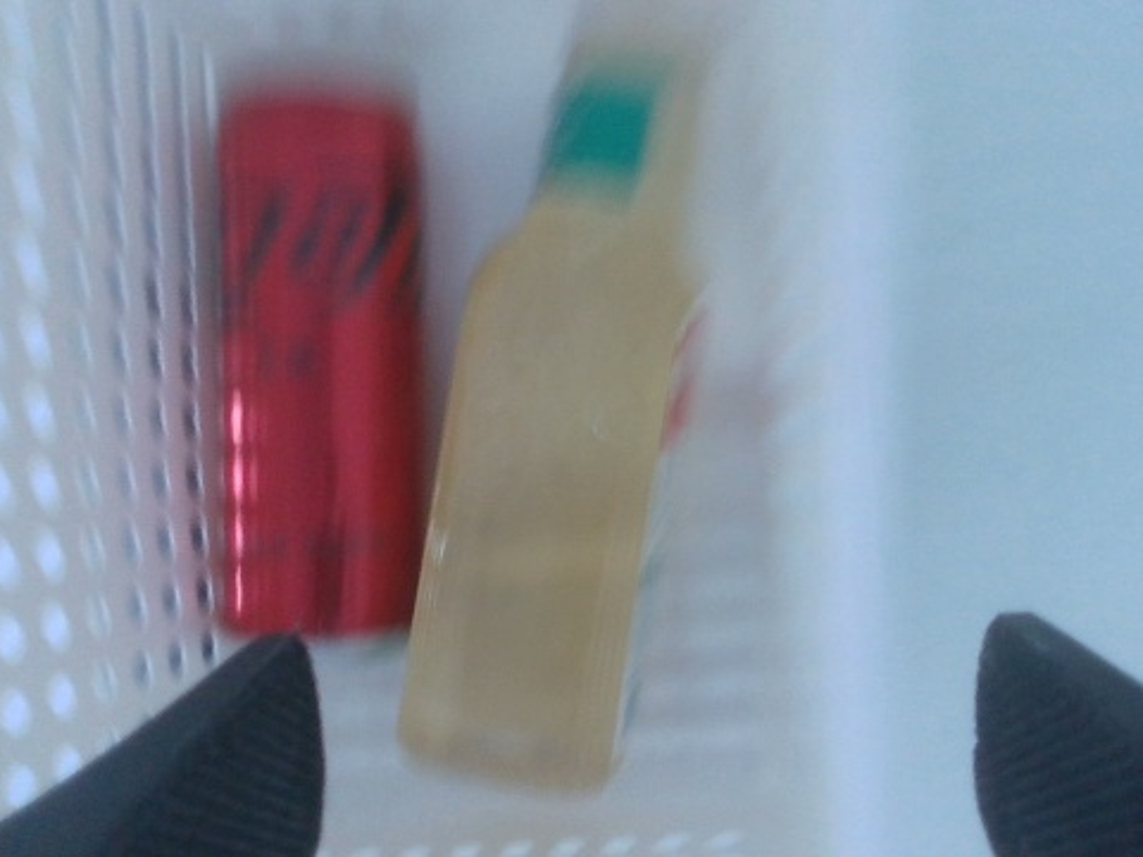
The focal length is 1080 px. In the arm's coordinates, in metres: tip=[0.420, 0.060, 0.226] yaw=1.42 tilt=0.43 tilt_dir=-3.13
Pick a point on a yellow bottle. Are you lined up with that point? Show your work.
Yellow bottle: pixel (553, 515)
Where the gripper would land: (690, 560)
Offset right in the image ≈ -0.027 m
Offset up in the image ≈ 0.016 m
Image right, in the arm's axes = (cos(yaw), sin(yaw)) = (cos(1.42), sin(1.42)) = (0.150, 0.989)
Image up, in the arm's axes = (-sin(yaw), cos(yaw)) = (-0.989, 0.150)
Move = offset right × image right + offset up × image up = -0.027 × (0.150, 0.989) + 0.016 × (-0.989, 0.150) = (-0.020, -0.024) m
New position = tip + move = (0.420, 0.060) + (-0.020, -0.024) = (0.400, 0.036) m
Length of the move = √((-0.020)² + (-0.024)²) = 0.031 m
Lined up (within 0.02 m)? 0.031 ≥ 0.02, so no
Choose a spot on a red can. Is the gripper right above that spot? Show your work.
Red can: pixel (317, 358)
Where the gripper would land: (690, 560)
Offset right in the image ≈ -0.083 m
Offset up in the image ≈ 0.055 m
Image right, in the arm's axes = (cos(yaw), sin(yaw)) = (cos(1.42), sin(1.42)) = (0.150, 0.989)
Image up, in the arm's axes = (-sin(yaw), cos(yaw)) = (-0.989, 0.150)
Move = offset right × image right + offset up × image up = -0.083 × (0.150, 0.989) + 0.055 × (-0.989, 0.150) = (-0.067, -0.074) m
New position = tip + move = (0.420, 0.060) + (-0.067, -0.074) = (0.353, -0.014) m
Length of the move = √((-0.067)² + (-0.074)²) = 0.100 m
Lined up (within 0.02 m)? 0.100 ≥ 0.02, so no
